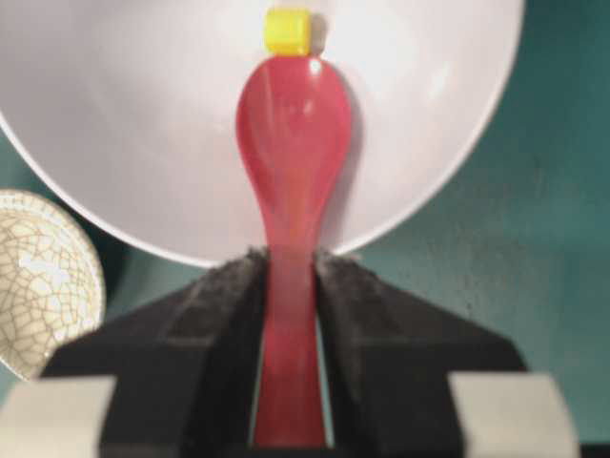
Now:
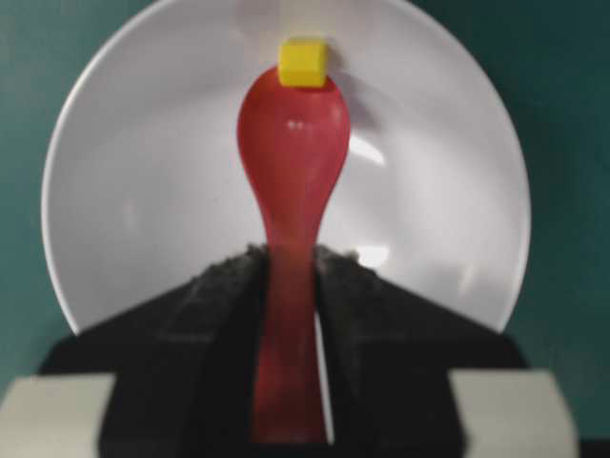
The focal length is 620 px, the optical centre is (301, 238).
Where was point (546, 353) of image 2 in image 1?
[539, 167]
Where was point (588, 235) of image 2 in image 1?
[599, 30]
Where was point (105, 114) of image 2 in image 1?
out of view
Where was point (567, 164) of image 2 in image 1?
out of view
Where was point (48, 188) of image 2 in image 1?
out of view
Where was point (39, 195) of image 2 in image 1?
out of view
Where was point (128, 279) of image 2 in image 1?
[69, 71]
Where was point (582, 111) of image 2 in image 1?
out of view
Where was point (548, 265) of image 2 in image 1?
[550, 67]
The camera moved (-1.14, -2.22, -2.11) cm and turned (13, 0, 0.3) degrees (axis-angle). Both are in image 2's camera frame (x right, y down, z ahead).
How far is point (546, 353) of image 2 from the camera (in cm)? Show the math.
Same point in image 1: (539, 167)
Lens distortion: small
With the camera's turn undone = (539, 167) rotated by (-13, 0, -0.3) degrees = (539, 307)
Disparity in y = 307 - 353 = -46 px
Pixels from centre = 307 - 238 = 69 px
Depth = (focal length * move down - pixels from centre * move ahead) / disparity = (620 * (-2.22) - 69 * (-2.11)) / (-46) = (-1376.4 - (-145.59)) / (-46) = -1230.81 / (-46) = 26.8 cm
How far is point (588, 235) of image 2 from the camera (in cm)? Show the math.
Same point in image 1: (599, 30)
Lens distortion: small
With the camera's turn undone = (599, 30) rotated by (-13, 0, -0.3) degrees = (584, 176)
Disparity in y = 176 - 235 = -59 px
Pixels from centre = 176 - 238 = -62 px
Depth = (focal length * move down - pixels from centre * move ahead) / disparity = (620 * (-2.22) - (-62) * (-2.11)) / (-59) = (-1376.4 - 130.82) / (-59) = -1507.22 / (-59) = 25.5 cm
